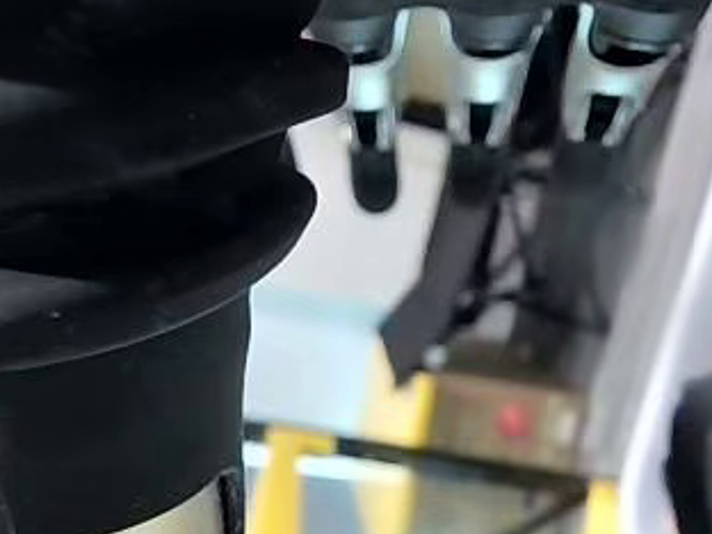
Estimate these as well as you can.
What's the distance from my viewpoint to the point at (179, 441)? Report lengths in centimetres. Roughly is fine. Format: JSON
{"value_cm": 6}
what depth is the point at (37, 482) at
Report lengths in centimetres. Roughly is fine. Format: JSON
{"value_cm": 6}
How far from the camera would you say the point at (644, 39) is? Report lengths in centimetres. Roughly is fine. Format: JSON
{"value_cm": 11}
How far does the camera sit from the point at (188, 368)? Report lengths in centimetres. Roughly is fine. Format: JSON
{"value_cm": 6}
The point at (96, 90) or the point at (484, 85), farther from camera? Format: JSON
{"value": "point at (484, 85)"}
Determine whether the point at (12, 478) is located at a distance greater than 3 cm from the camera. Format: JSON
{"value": true}
